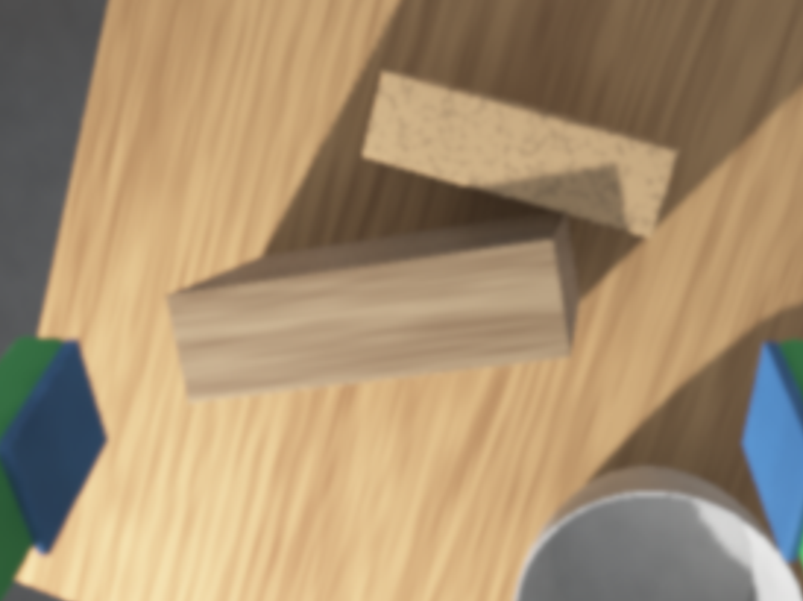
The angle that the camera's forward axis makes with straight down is 18°.
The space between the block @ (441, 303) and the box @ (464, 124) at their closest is 1.0 centimeters.
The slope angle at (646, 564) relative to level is 0°.
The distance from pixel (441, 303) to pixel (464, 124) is 7.6 centimeters.
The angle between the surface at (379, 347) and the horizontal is 0°.
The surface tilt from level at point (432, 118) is 0°.
